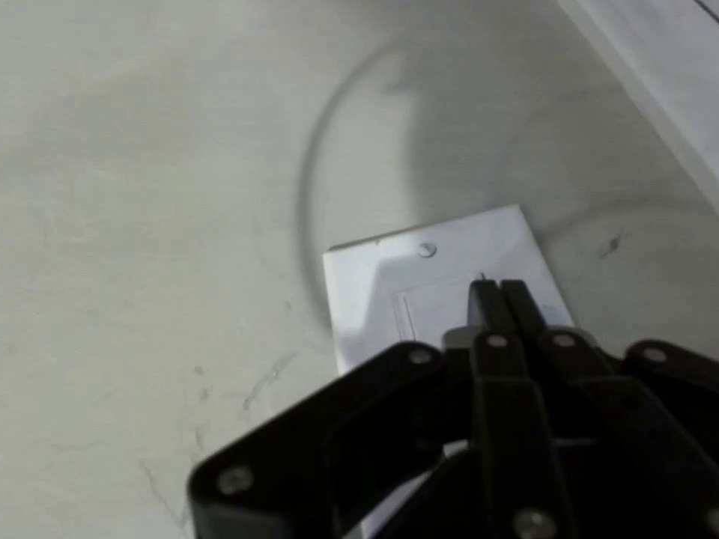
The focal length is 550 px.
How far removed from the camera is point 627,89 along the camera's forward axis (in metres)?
0.26

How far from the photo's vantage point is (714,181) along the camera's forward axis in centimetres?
22.5

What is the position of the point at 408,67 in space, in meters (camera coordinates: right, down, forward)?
(0.026, -0.105, 0.284)

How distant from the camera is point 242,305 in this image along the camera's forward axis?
23.4cm

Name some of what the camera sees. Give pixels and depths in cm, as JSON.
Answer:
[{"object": "screw", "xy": [427, 250], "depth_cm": 23.2}, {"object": "rectangular insert", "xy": [435, 306], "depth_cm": 22.0}]

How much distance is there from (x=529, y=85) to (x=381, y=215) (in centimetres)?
10.1

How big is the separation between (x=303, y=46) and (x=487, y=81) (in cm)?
10.5

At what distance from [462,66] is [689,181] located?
0.402ft

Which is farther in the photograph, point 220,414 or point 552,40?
point 552,40

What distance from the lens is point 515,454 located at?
0.08 metres

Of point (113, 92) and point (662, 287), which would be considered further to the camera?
point (113, 92)

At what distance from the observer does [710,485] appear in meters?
0.07

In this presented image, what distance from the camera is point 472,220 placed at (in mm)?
235

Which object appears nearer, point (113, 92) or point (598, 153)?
point (598, 153)

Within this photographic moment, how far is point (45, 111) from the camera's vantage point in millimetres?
307

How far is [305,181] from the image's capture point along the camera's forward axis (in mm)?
256

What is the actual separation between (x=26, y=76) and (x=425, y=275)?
26.0cm

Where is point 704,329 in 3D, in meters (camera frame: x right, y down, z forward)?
(0.135, 0.023, 0.205)
